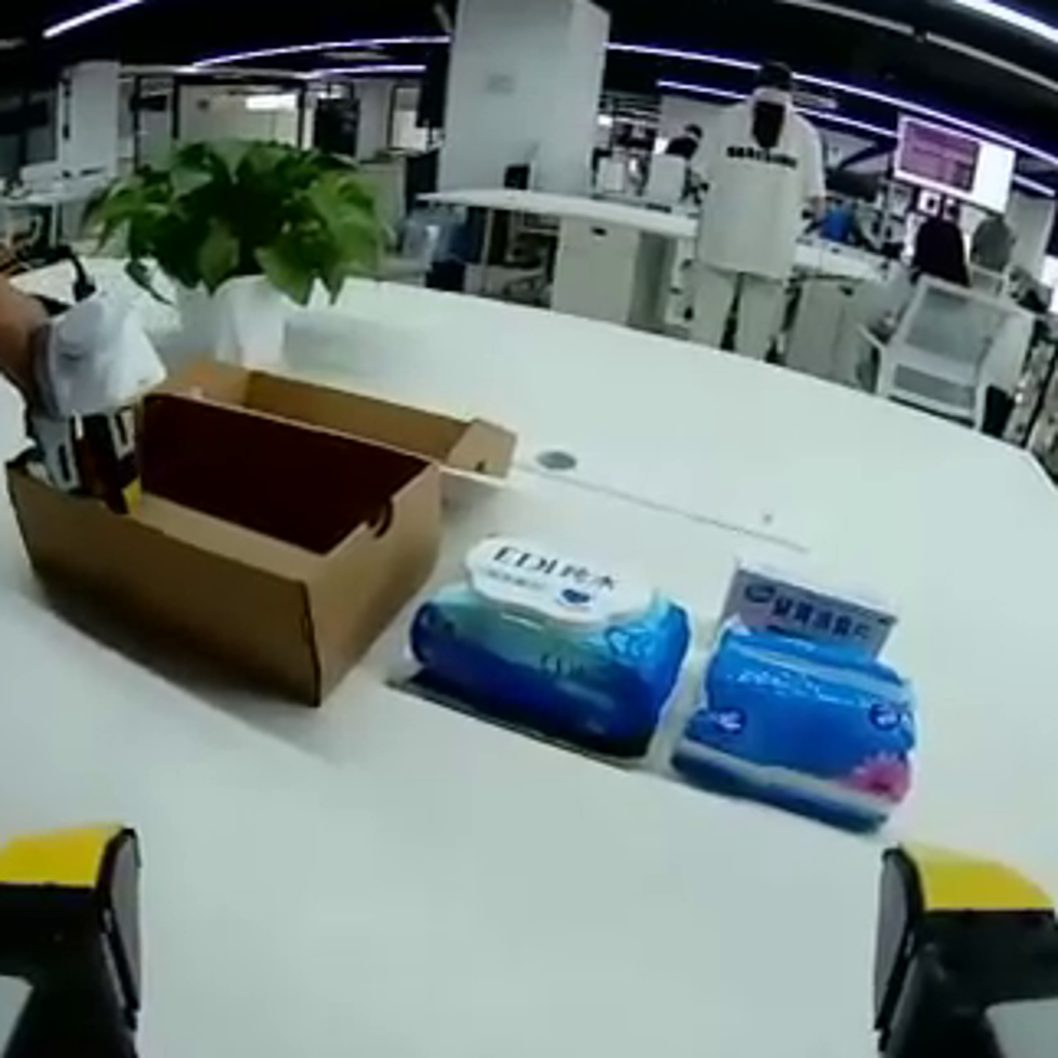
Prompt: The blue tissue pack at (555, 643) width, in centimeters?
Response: 10 centimeters.

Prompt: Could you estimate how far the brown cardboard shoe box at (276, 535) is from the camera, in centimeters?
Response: 52 centimeters.

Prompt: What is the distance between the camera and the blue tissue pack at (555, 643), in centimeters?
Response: 36 centimeters.

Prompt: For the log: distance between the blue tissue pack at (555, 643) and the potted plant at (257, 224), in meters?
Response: 0.63 meters.

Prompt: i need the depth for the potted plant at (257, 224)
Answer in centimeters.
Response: 71 centimeters.

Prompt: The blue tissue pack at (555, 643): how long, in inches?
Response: 6 inches.

